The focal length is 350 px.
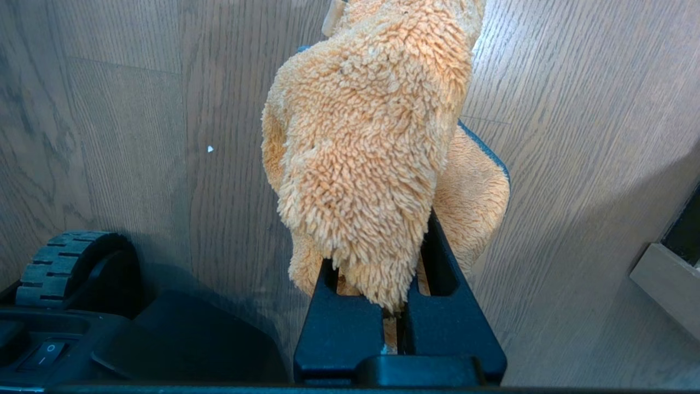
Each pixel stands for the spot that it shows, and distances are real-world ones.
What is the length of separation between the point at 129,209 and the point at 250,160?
0.187 meters

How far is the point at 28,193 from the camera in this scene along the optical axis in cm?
46.1

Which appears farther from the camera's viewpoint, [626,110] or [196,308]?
[196,308]

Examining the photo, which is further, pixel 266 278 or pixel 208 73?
pixel 266 278

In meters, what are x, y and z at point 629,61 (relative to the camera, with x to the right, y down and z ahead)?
(0.294, -0.149, 0.366)

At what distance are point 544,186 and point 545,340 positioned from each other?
9.65 inches

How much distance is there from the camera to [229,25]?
364 mm

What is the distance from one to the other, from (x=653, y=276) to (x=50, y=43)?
2.493 feet

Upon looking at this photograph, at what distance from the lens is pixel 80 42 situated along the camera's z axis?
1.240 ft

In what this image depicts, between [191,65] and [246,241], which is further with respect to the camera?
[246,241]

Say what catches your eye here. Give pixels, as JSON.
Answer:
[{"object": "cloth", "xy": [371, 143]}]

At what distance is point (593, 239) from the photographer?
1.468 ft

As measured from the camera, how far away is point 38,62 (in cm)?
38.9

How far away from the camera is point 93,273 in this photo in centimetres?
40.7

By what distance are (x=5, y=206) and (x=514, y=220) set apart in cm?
67.6

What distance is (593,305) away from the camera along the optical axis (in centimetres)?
48.6

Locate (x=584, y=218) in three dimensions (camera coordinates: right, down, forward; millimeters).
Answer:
(292, 22, 437)

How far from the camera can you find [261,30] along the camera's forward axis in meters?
0.365
